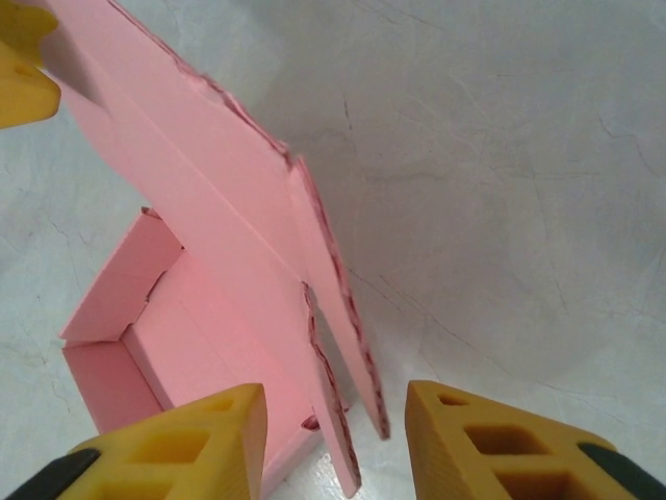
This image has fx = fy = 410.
[request] I need the actual distance from pixel (453,371) to pixel (119,354), not the on-screen one. Use cm. Leave out the unit.
[reply] 21.8
[request] Estimate the distance from the camera to pixel (119,354). Use cm. Leave out the unit.
[reply] 27.4
[request] Give me the range from the camera to pixel (181,264). Use cm. Leave out the unit.
[reply] 26.6
[request] Which sits closer to the camera, pixel (177,42) or pixel (453,371), in this frame?
[reply] pixel (453,371)
[request] Need to know the nearer one: pixel (573,185) or pixel (134,392).
[reply] pixel (573,185)
[request] From where this photo was taken, how far away is pixel (286,143), in cm? Leave out the unit.
[reply] 24.1
